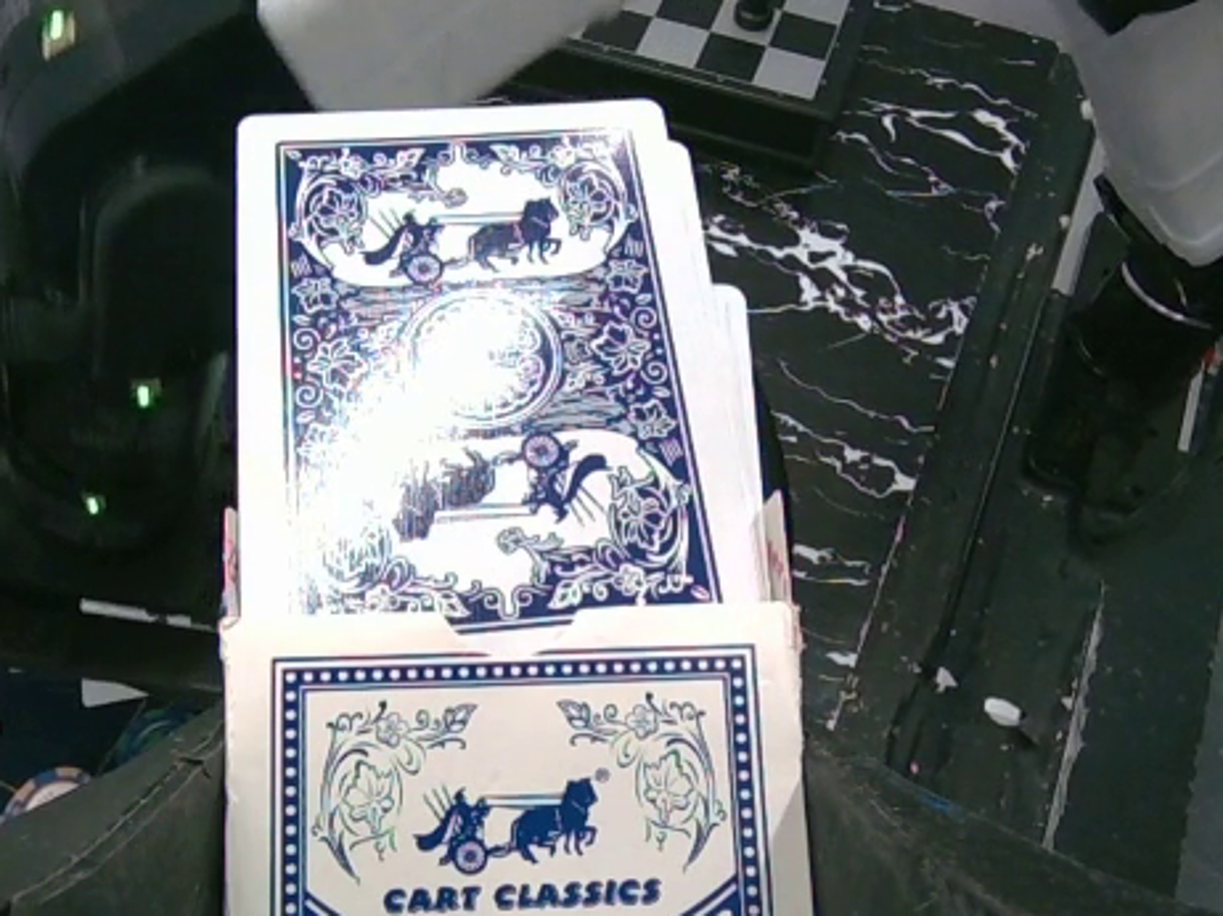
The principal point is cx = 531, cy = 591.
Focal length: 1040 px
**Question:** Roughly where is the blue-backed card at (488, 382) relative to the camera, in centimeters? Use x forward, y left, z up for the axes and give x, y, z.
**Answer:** (13.7, 0.6, 2.7)

